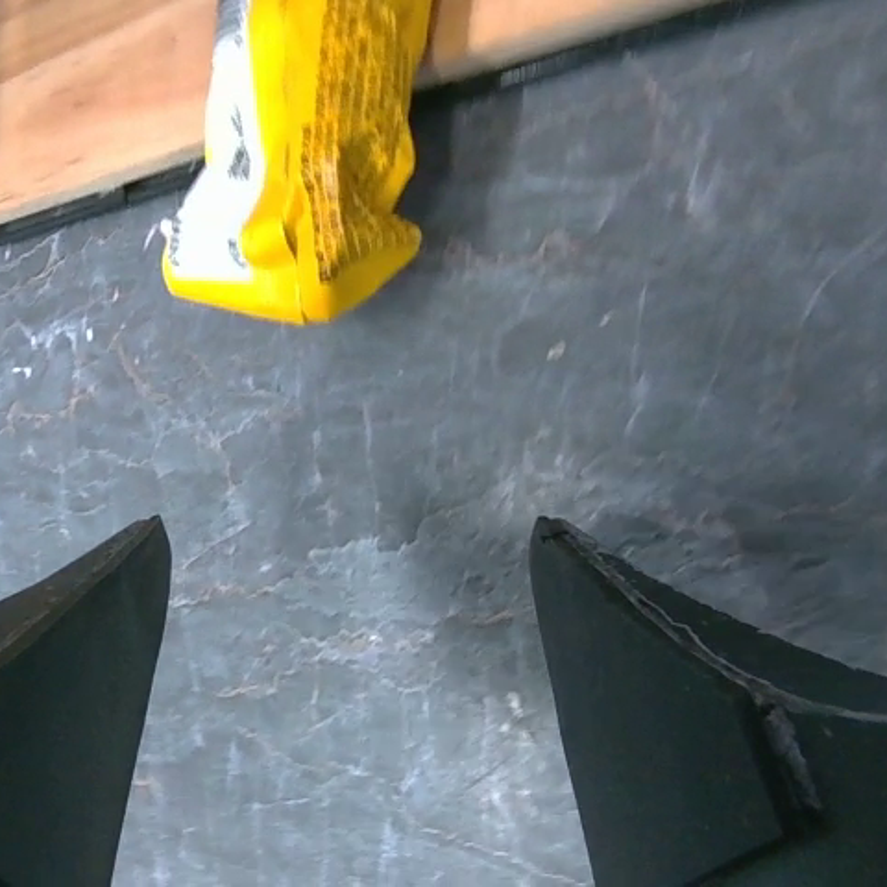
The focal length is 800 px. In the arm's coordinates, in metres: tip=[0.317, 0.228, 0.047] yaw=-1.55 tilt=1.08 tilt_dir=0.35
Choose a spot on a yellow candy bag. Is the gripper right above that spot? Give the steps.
Yellow candy bag: at (292, 241)
Going straight down, the gripper lands at: (433, 535)
Gap right in the image ≈ -0.014 m
Gap up in the image ≈ 0.059 m
Image right, in the arm's axes = (cos(yaw), sin(yaw)) = (cos(-1.55), sin(-1.55)) = (0.021, -1.000)
Image up, in the arm's axes = (-sin(yaw), cos(yaw)) = (1.000, 0.021)
Move = gap right · image right + gap up · image up = -0.014 · (0.021, -1.000) + 0.059 · (1.000, 0.021) = (0.059, 0.015) m
Target = tip + move = (0.317, 0.228) + (0.059, 0.015) = (0.376, 0.243) m
Distance to move = √(0.059² + 0.015²) = 0.061 m
Lined up (within 0.02 m)? 0.061 ≥ 0.02, so no
